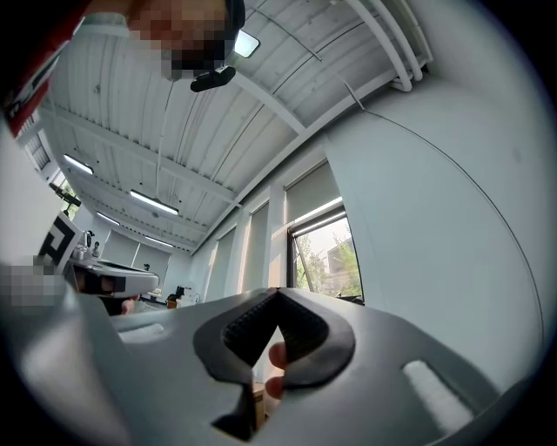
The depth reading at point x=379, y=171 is 26.7 inches.
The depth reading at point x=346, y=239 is 45.6 inches.
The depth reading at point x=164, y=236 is 160.5 inches.
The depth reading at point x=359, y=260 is 23.8 inches.
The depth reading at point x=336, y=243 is 48.3 inches.
